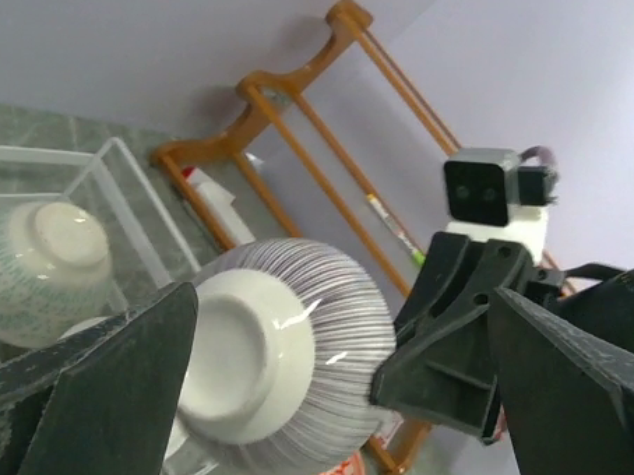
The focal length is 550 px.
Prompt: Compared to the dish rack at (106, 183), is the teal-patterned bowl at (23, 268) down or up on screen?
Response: Down

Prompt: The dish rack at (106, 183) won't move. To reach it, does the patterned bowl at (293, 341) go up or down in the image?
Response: Up

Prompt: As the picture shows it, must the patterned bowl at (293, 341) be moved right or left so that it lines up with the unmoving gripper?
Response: Right

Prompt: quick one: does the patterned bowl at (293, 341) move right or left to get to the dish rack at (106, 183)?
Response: Left

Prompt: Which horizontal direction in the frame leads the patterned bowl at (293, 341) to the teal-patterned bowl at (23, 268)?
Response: Left

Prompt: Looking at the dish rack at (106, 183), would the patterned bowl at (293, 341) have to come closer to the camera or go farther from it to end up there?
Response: Farther

